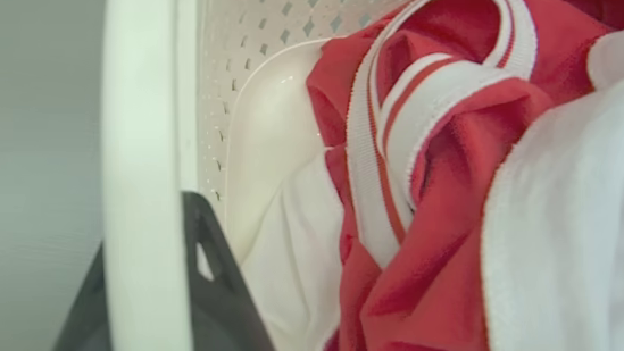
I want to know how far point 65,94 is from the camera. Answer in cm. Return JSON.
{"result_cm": 33.9}
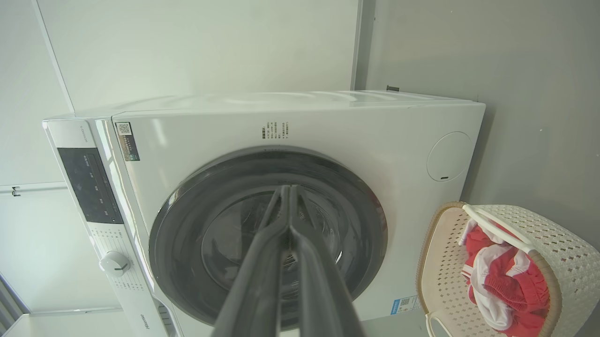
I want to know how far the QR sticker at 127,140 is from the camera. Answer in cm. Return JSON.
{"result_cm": 38.2}
